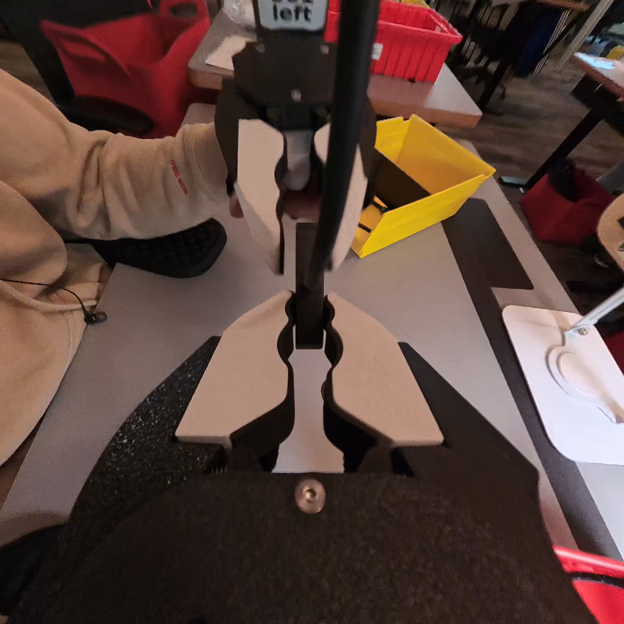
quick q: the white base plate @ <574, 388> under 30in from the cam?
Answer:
yes
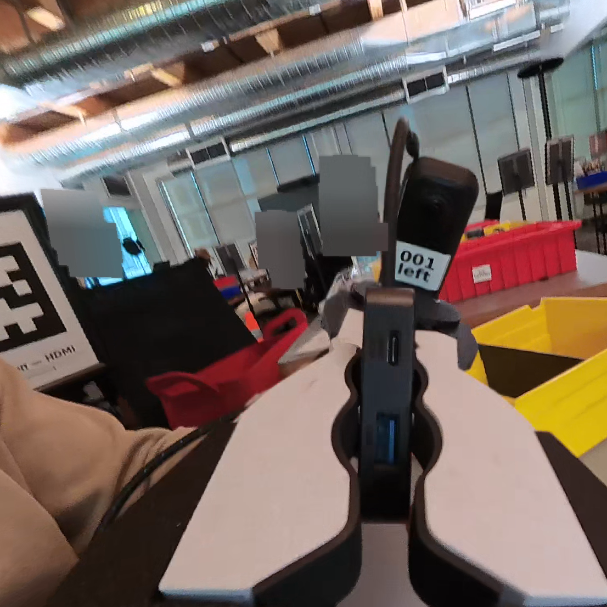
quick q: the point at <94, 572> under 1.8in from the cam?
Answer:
no
